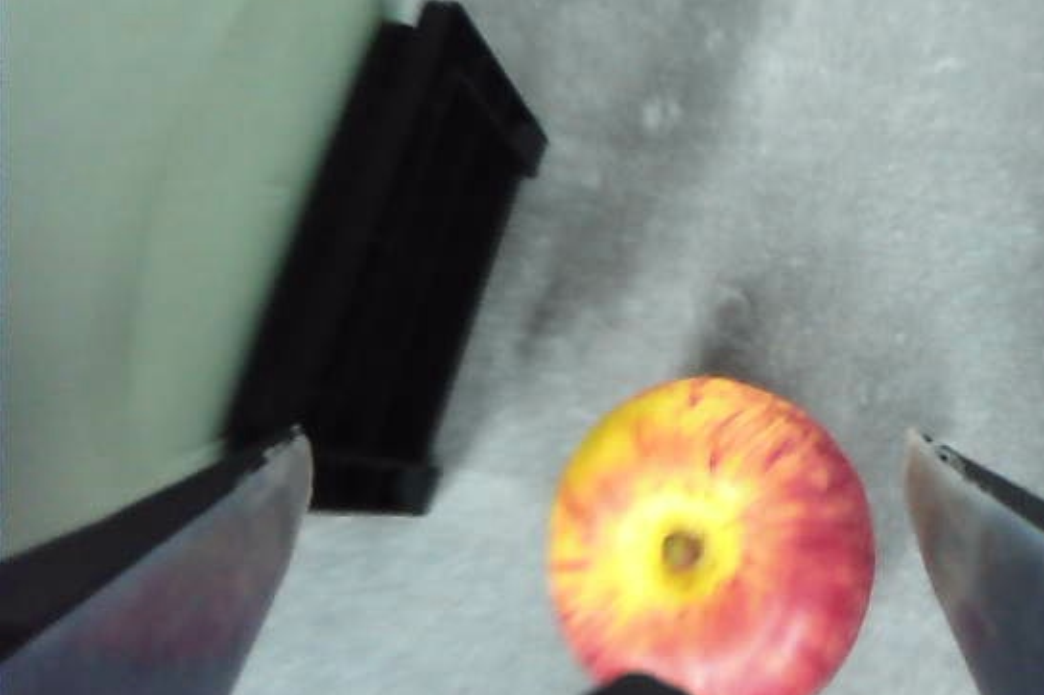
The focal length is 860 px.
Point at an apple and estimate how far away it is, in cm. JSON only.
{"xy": [712, 557], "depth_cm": 17.2}
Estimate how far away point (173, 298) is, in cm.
14.0
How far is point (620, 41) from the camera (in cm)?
27.9
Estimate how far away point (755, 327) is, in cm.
24.5
